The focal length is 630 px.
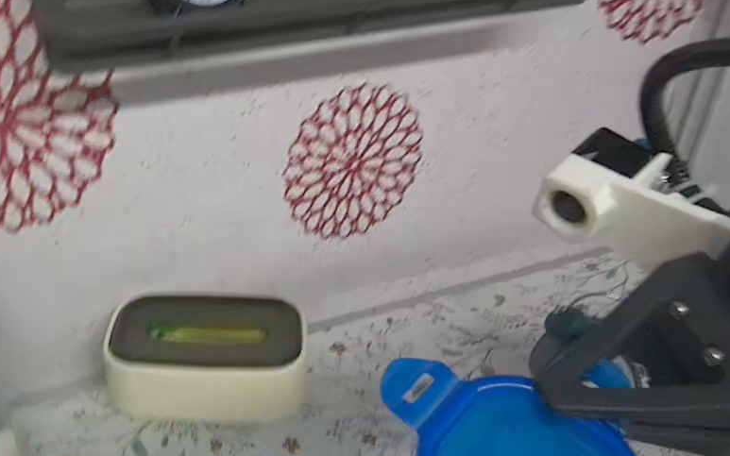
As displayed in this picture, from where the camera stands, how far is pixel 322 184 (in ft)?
2.25

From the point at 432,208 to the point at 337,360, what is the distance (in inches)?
8.74

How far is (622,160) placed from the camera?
0.32 metres

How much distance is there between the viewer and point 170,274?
626 mm

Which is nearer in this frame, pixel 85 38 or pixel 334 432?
pixel 85 38

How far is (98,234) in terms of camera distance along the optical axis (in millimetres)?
564

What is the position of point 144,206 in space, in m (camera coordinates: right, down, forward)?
(-0.214, -0.020, 0.580)

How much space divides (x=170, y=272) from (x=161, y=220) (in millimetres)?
58

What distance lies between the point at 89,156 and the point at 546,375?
1.399 ft

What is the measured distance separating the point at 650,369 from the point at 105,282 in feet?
1.57

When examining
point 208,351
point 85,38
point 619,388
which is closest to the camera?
point 619,388

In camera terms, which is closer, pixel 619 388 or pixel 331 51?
pixel 619 388

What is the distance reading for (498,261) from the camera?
2.841 ft

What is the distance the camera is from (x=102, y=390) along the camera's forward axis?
0.58 meters

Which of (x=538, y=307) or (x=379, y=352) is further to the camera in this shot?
(x=538, y=307)

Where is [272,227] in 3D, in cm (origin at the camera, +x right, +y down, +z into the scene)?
(-10.4, 0.0, 67.4)

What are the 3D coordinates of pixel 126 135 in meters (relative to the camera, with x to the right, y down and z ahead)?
(-0.216, -0.078, 0.542)

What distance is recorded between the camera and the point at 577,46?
0.79m

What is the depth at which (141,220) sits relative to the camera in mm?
583

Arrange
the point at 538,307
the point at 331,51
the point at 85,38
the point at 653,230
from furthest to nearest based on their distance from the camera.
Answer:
the point at 538,307, the point at 331,51, the point at 85,38, the point at 653,230

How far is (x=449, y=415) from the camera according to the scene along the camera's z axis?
0.27 metres

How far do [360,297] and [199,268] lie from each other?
0.20 m

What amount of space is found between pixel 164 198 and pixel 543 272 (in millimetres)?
481
